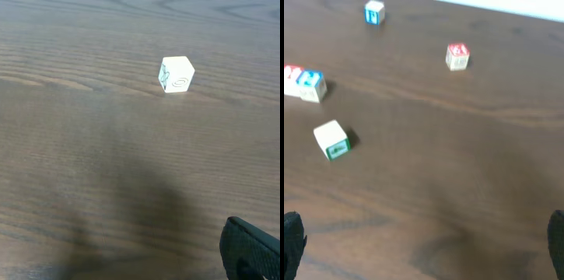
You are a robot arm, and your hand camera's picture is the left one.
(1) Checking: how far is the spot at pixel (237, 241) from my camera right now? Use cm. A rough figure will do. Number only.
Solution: 9
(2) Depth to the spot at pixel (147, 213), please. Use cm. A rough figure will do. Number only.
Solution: 22
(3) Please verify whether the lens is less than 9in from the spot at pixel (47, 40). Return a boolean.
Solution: false
